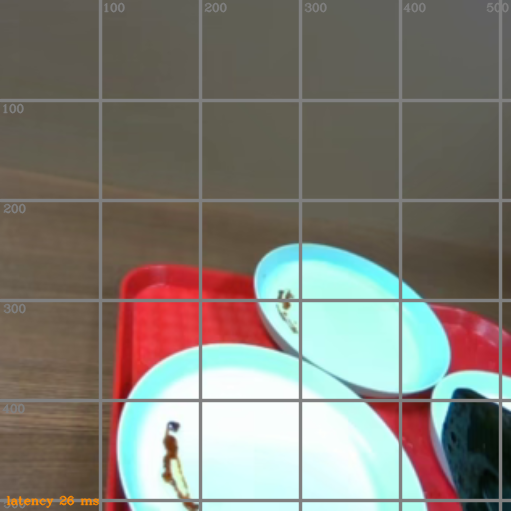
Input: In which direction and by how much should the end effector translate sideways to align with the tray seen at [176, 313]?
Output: 0.027 meters left
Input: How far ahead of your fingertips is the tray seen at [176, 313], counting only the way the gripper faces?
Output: 0.274 meters
